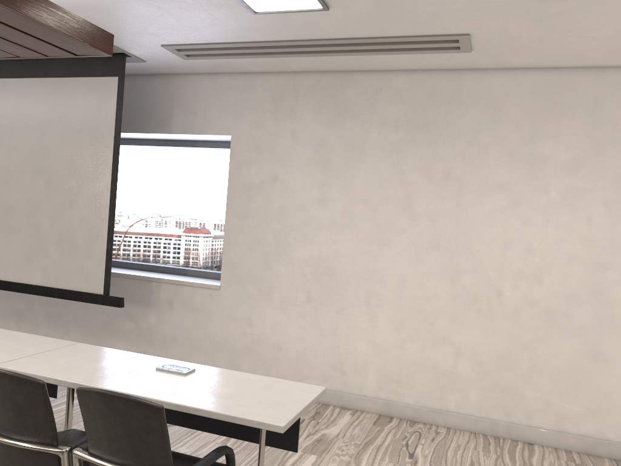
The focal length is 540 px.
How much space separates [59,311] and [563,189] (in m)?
5.01

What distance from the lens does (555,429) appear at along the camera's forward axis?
417 centimetres

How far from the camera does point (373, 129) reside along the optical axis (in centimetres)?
464

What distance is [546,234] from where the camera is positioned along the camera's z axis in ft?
13.8

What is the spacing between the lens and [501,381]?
4.30 m

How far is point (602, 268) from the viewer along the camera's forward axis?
4.07m

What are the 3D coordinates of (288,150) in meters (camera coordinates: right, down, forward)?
(-0.20, -0.75, 4.89)

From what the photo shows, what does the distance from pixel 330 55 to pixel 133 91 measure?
2256 mm

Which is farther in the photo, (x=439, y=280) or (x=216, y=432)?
(x=439, y=280)

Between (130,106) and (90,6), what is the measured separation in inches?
72.0

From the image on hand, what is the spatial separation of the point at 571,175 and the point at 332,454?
2.74m

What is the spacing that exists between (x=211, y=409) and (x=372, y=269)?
8.57 feet

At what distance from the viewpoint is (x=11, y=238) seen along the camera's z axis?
5.10 m

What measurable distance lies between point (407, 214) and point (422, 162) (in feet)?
1.47

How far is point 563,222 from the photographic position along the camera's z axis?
4.16 m

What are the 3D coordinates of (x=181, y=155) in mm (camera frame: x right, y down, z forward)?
(-1380, -826, 5732)

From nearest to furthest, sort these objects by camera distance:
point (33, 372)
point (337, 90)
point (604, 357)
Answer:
point (33, 372) < point (604, 357) < point (337, 90)

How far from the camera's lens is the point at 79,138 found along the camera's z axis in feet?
15.9

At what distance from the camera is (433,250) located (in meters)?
4.47

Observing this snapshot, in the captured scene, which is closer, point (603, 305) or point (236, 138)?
point (603, 305)

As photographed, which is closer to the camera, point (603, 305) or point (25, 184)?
point (603, 305)

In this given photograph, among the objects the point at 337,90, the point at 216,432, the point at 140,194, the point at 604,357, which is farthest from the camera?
the point at 140,194

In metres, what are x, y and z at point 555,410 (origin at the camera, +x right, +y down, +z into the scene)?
(1.90, 1.37, 4.17)
